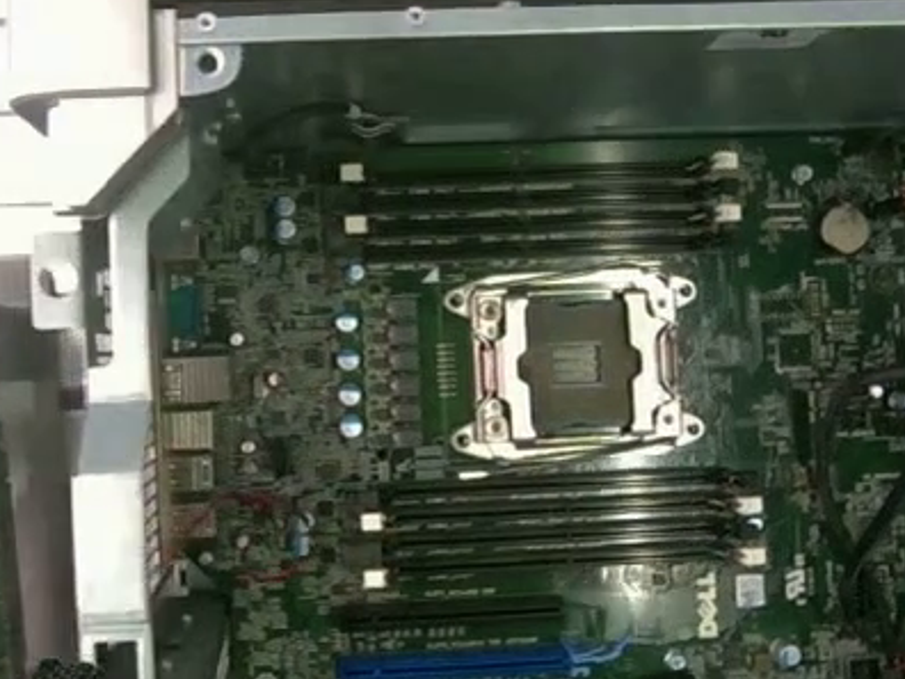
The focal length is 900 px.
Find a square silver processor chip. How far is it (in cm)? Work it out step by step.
Pixel: (572, 348)
Edges: (477, 369), (675, 359)
Apparent size = sqrt((675 - 477)^2 + (369 - 359)^2) = 198 px
Physical size ≈ 8.1 cm
Depth = focal length * physical size / apparent size = 900 * 8.1 / 198 = 36.8 cm
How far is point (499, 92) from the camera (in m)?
0.288
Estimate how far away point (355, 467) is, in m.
0.361
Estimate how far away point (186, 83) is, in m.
0.216
